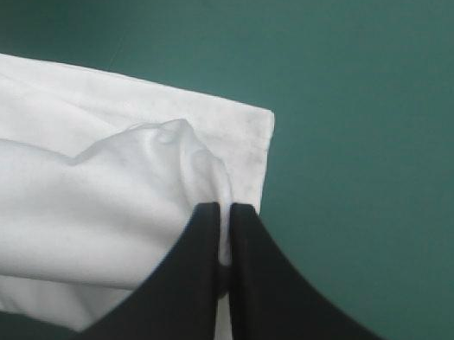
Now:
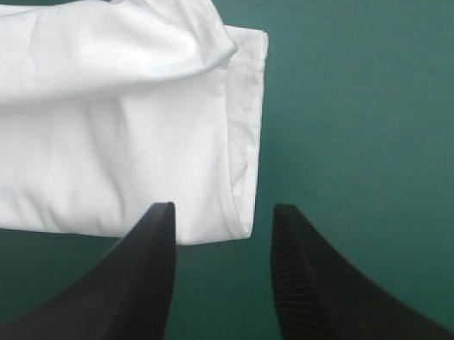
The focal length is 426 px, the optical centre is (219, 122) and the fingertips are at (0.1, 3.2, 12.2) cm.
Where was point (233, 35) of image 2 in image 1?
[240, 112]
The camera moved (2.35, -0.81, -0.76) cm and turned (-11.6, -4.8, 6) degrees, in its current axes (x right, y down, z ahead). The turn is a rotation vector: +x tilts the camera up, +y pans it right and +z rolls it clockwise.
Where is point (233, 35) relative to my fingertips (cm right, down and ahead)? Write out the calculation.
Match in image 1: (240, 112)
Lens distortion: small
Corrected for the turn = (240, 112) rotated by (11.6, 4.8, -6) degrees = (271, 20)
Parallax in x = 271 - 233 = 38 px
Pixels from centre = 271 - 219 = 52 px
Depth = (focal length * move right - pixels from centre * move ahead) / parallax = (426 * 2.35 - 52 * (-0.76)) / 38 = (1001.1 - (-39.52)) / 38 = 1040.62 / 38 = 27.4 cm
Right of the camera = (x - centre x) * depth / focal length = (233 - 219) * 27.4 / 426 = 0.9 cm
Down from the camera = (y - centre y) * depth / focal length = (35 - 122) * 27.4 / 426 = -5.6 cm
Offset = (right, down, depth) - fingertips = (0.9, -5.6, 27.4) - (0.1, 3.2, 12.2) = (0.8, -8.8, 15.2) cm
If I closed now, would that point be between the fingertips? no
